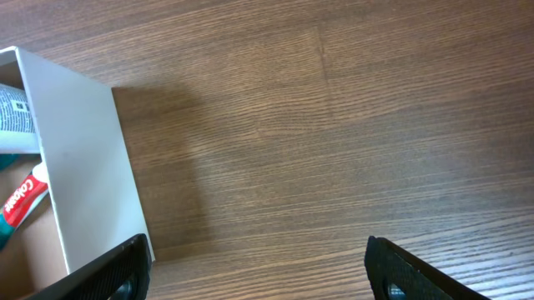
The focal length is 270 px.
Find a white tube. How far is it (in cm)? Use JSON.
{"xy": [19, 142], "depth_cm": 20.0}
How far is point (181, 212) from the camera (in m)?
0.271
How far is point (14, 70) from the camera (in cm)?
19.7
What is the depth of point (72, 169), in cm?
19.7
